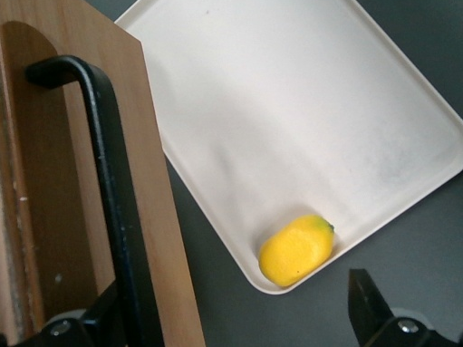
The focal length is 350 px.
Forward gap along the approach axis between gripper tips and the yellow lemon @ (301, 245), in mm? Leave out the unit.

170

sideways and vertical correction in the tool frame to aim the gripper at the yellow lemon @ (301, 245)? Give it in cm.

4.4 to the right; 5.4 down

